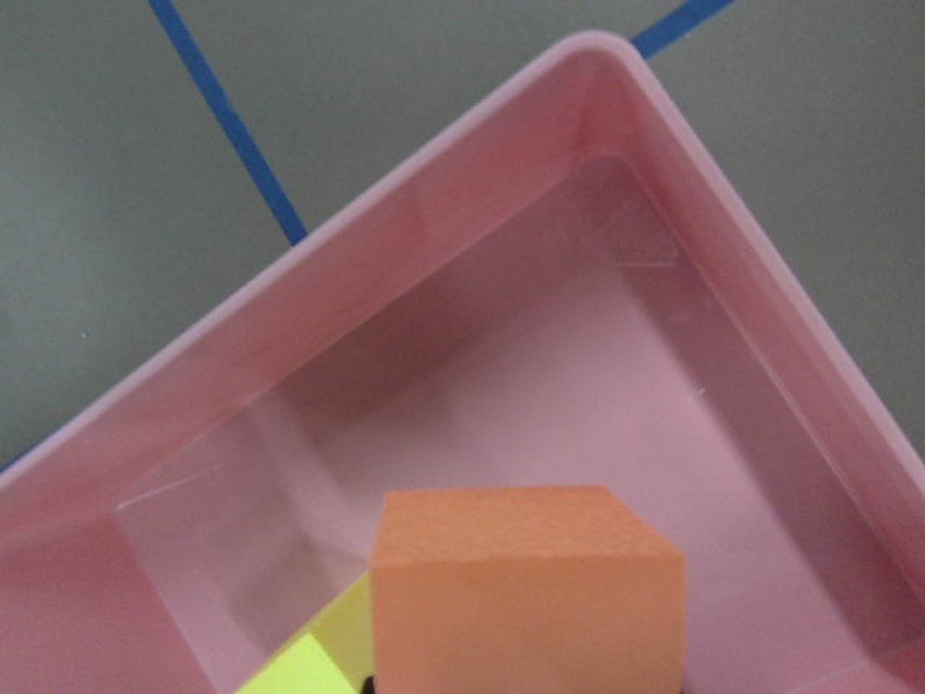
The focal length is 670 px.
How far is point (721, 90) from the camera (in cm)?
24.8
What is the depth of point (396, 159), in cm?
28.3
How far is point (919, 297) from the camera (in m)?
0.238
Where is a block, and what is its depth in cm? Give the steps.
Location: (528, 586)
Opposite edges: (372, 590), (685, 590)
Size in pixels = 685 - 372 = 313 px
Actual size: about 4.6 cm
Distance = focal length * actual size / size in pixels = 670 * 4.6 / 313 = 9.8 cm
